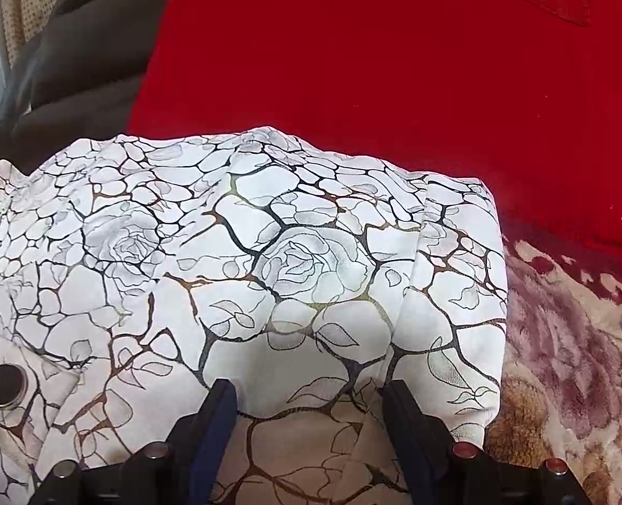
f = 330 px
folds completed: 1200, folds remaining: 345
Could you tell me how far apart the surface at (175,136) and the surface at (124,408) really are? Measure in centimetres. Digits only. 35.9
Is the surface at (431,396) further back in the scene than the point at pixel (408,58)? No.
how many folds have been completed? 1200 folds
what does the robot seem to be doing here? handling or folding fabric
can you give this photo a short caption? gripper over a rose-patterned white fabric
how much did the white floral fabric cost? can't tell its price from the photo.
